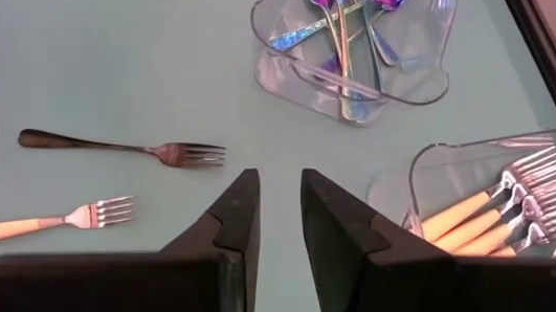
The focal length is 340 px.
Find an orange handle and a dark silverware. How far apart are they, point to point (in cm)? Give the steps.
Orange handle: at (465, 232), depth ~ 32.2 cm
Dark silverware: at (179, 154), depth ~ 34.0 cm
Difference across the image ~ 28.7 cm
Depth difference = 34.0 - 32.2 = 1.8 cm
Distance = sqrt(difference across the image**2 + depth difference**2) = sqrt(28.7**2 + 1.8**2) = 28.8 cm
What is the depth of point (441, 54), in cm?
39.3
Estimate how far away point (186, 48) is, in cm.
37.8
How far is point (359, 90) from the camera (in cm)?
37.2
